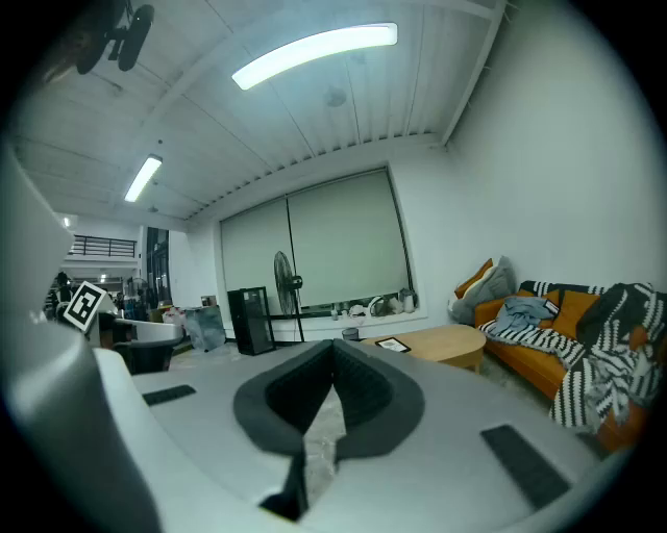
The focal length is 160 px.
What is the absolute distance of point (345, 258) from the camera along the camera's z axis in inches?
92.40

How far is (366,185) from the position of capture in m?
2.309

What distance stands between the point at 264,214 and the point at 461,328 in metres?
3.190

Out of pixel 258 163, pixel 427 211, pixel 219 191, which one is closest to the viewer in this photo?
pixel 427 211

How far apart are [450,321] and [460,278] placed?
0.586 m

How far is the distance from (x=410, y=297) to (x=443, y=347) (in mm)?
1092

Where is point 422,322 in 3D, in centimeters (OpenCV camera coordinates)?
(122.2, 78.8, 185.5)

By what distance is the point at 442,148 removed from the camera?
1.829 meters

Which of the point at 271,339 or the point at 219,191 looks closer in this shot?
the point at 271,339

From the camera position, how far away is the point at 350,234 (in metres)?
2.342

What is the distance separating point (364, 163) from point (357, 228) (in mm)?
983

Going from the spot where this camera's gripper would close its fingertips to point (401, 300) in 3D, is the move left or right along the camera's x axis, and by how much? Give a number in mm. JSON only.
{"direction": "right", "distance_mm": 1001}

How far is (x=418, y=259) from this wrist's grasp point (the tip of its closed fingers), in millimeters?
2139

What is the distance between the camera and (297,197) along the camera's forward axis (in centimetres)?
256.6

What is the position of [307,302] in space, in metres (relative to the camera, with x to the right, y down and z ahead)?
(-0.363, 0.626, 2.452)

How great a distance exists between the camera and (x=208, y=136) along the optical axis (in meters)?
1.316

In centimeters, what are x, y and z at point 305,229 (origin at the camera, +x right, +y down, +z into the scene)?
(-40.3, -54.6, 250.4)

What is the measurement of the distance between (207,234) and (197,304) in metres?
1.590

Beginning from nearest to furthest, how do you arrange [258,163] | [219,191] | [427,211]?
[427,211]
[258,163]
[219,191]

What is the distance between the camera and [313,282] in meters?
2.443

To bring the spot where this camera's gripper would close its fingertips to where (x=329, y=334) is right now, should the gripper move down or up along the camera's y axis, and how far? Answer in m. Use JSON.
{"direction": "down", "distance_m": 0.984}

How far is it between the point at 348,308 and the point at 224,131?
2.905 m

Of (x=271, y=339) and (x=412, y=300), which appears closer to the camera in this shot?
(x=412, y=300)

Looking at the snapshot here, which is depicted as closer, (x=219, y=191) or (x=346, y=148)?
(x=346, y=148)

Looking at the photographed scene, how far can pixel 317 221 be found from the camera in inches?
97.10

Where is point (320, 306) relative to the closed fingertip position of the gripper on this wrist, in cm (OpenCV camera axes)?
(-15.5, 63.0, 231.4)

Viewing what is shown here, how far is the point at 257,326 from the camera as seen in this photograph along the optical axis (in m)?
2.162
